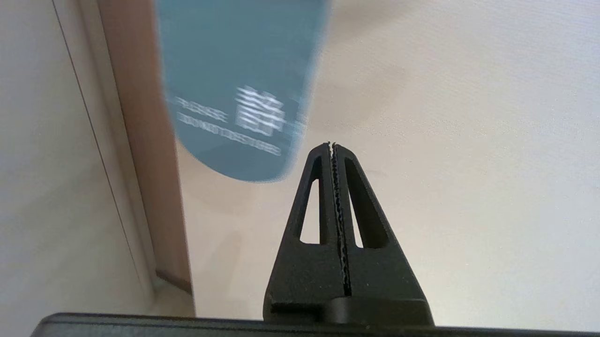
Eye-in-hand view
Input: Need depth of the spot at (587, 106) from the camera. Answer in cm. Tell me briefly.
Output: Depth: 15.8 cm.
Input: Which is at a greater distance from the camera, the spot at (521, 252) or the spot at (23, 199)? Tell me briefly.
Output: the spot at (23, 199)
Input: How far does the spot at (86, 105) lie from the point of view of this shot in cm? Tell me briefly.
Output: 46.9 cm or so.
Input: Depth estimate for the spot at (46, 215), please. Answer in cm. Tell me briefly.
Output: Roughly 49.3 cm from the viewpoint.
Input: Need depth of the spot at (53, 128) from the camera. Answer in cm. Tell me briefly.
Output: Roughly 43.8 cm from the viewpoint.
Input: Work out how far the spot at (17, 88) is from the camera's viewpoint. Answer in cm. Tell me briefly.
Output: Close to 37.4 cm.
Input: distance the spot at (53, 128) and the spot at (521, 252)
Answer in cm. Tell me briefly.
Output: Best guess: 58.3 cm.
